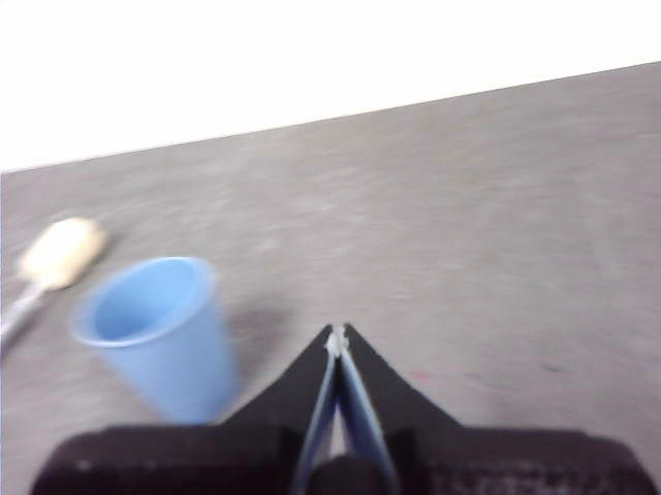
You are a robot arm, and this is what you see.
From this vantage point, how far off is the surface at column 297, row 439?
2.8 inches

what is distance of the surface at column 639, row 289 to the camera
14.1 inches

How far off is the surface at column 385, row 473 from the surface at column 73, row 349?
17.5 inches

Estimate the distance from the camera to the surface at column 385, row 473.
2.9 inches

Let me know the depth of the surface at column 99, row 410.
14.5 inches

If you measured straight from the surface at column 297, row 439 to the surface at column 475, row 303 with a ruler, what would you get?
12.9 inches

Check if the surface at column 50, row 126 is closer to camera than the surface at column 475, row 303. Answer yes or no.
no

Is the surface at column 73, row 349 more distant from the camera than 38 inches? Answer yes or no.
no

